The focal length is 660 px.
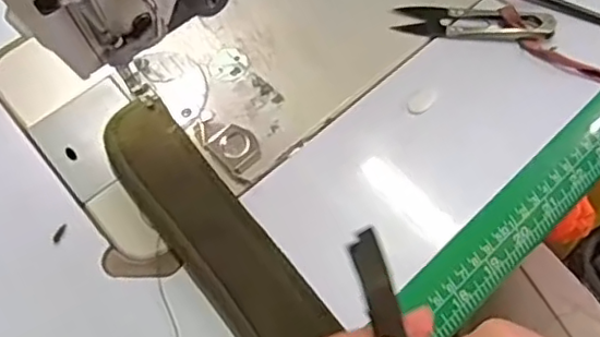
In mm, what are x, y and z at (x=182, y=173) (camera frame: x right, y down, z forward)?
(-63, 2, 380)

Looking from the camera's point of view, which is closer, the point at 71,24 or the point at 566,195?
the point at 71,24

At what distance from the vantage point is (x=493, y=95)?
380 mm

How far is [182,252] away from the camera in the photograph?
1.189 ft

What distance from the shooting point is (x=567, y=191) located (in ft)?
1.217

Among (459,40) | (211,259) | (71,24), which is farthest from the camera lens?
(459,40)

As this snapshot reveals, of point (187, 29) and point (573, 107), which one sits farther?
point (187, 29)

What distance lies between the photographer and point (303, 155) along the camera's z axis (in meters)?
0.381

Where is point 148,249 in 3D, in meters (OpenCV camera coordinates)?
(-0.078, 0.041, 0.372)

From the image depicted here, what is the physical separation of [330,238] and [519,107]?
136mm

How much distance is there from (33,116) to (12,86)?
28mm

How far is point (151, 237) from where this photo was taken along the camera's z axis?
1.226 feet

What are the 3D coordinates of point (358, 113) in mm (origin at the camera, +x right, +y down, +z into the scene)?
(35, -33, 388)

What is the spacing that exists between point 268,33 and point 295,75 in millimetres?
37

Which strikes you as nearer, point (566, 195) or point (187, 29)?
point (566, 195)

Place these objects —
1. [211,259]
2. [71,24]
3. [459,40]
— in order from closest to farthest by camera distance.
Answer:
[71,24] < [211,259] < [459,40]

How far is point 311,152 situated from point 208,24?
0.116 metres

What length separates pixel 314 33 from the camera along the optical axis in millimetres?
420

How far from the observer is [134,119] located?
1.305 ft

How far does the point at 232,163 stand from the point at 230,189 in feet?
0.051

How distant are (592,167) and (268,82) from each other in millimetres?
203

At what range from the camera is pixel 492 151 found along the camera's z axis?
365 mm

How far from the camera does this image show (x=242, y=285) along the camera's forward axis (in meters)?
0.348
